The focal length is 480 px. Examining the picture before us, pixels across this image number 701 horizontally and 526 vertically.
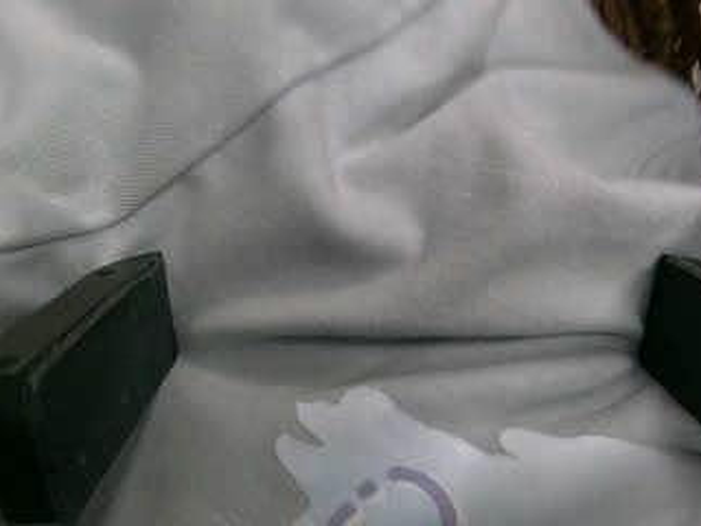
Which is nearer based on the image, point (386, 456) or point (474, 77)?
point (386, 456)

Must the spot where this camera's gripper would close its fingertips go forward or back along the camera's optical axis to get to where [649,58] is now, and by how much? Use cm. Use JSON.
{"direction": "forward", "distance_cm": 2.6}

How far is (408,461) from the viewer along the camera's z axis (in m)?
0.092

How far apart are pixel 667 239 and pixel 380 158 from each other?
0.203 feet

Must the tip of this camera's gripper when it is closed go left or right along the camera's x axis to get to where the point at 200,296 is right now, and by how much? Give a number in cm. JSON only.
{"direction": "left", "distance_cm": 4.3}

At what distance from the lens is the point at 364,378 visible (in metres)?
0.099

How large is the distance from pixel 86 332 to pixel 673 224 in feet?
0.353

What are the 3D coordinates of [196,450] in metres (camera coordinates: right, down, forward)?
(-0.030, 0.036, 0.092)

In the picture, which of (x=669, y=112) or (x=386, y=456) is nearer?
(x=386, y=456)

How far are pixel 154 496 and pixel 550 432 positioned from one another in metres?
0.080

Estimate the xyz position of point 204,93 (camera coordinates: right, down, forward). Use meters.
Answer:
(-0.030, -0.035, 0.099)

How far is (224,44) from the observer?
0.100 m

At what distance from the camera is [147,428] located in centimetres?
9.3

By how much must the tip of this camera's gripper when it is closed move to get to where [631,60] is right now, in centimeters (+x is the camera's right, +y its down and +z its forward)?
(7.0, -6.5, 2.3)

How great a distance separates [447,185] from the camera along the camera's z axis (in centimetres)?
10.5

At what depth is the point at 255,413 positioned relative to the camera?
0.311 feet

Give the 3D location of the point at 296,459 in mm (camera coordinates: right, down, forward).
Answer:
(-10, 38, 92)

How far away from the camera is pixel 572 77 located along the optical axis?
0.407 feet

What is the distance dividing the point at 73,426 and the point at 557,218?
92 mm

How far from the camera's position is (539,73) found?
0.404 feet

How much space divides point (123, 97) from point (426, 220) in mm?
69

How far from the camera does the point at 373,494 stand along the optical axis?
9.1 cm

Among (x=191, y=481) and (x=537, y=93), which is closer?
(x=191, y=481)

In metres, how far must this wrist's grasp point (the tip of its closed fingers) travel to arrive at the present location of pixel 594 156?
0.064

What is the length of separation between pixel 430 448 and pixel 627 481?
40mm
